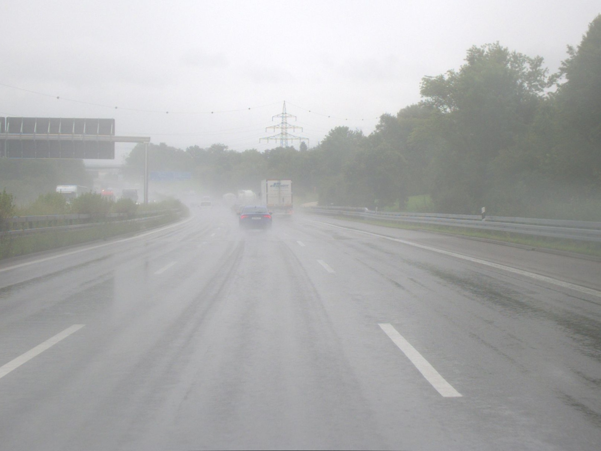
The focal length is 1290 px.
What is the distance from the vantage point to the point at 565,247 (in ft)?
125

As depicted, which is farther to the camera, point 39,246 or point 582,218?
point 582,218

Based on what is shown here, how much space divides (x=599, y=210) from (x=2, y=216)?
31.7 metres

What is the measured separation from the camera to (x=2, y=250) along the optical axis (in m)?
33.5

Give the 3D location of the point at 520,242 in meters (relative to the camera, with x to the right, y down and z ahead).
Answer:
(7.52, 0.57, 44.11)

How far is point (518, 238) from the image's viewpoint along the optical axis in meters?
45.1

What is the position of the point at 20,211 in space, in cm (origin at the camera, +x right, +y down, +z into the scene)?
(-800, -40, 3666)

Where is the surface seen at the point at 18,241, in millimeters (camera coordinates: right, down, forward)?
(-7938, 441, 36208)

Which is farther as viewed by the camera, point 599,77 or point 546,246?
point 599,77

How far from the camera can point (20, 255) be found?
3599cm

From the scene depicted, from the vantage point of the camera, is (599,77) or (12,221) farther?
(599,77)

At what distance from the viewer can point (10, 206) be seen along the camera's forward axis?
120 feet

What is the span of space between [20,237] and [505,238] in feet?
62.6

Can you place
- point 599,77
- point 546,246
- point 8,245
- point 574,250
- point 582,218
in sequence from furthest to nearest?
point 599,77, point 582,218, point 546,246, point 574,250, point 8,245

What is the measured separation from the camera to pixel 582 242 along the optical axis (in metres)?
38.7

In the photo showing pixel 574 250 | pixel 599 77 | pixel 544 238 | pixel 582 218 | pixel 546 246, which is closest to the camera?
pixel 574 250

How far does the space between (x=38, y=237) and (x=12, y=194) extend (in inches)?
125

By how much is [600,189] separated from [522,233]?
19.5 metres

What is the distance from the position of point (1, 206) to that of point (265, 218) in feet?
105

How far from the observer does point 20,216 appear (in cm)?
3714

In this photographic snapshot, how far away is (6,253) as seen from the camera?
34.2 meters

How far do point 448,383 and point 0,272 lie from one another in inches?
761

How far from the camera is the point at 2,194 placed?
3631 centimetres
